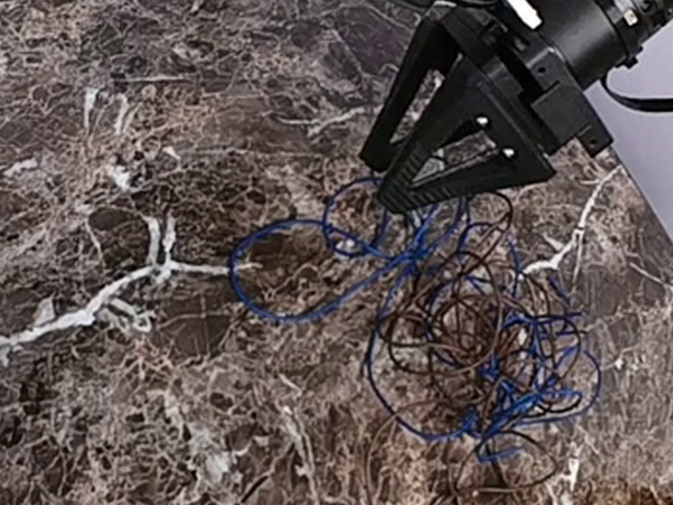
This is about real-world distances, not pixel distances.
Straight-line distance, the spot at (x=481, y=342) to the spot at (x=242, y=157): 16.6 cm.
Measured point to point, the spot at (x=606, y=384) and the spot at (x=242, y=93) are 29.3 cm apart.
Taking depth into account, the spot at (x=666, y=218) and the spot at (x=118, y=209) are 52.0 cm apart.
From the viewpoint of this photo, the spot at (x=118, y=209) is 28.9 cm away.
